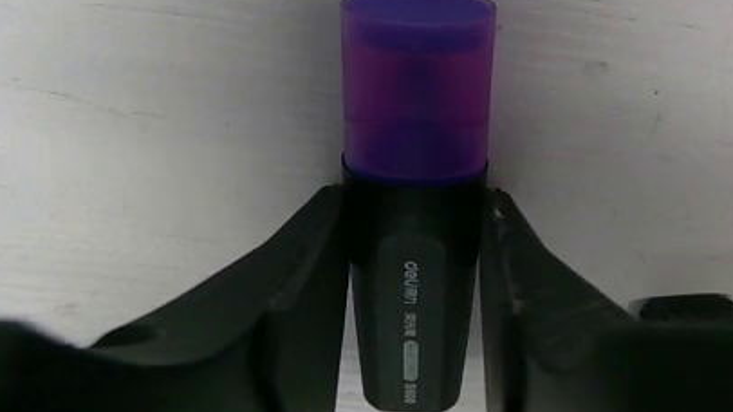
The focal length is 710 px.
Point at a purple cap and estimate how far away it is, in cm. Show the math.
Pixel: (416, 42)
Edge pixels: (343, 81), (489, 88)
Size in pixels = sqrt((489 - 343)^2 + (88 - 81)^2) = 146 px
Real size: about 2.6 cm
Depth = focal length * real size / size in pixels = 710 * 2.6 / 146 = 12.6 cm
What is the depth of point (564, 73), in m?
0.136
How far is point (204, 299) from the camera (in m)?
0.087
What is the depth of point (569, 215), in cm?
15.4
